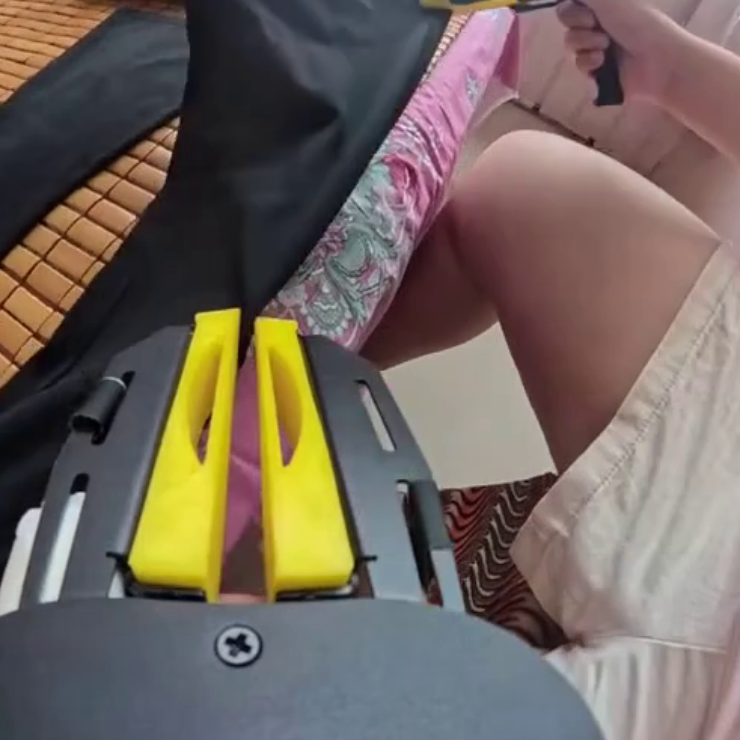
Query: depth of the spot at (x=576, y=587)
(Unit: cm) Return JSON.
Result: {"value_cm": 24.1}
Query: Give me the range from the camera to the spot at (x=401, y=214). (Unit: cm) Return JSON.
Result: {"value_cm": 36.2}
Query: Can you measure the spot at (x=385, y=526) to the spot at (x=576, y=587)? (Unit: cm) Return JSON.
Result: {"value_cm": 23.9}
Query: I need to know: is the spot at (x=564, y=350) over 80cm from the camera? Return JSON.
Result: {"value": false}
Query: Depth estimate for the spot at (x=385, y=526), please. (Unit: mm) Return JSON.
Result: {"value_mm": 74}
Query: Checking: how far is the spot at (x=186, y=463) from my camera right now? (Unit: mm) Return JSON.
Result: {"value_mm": 74}
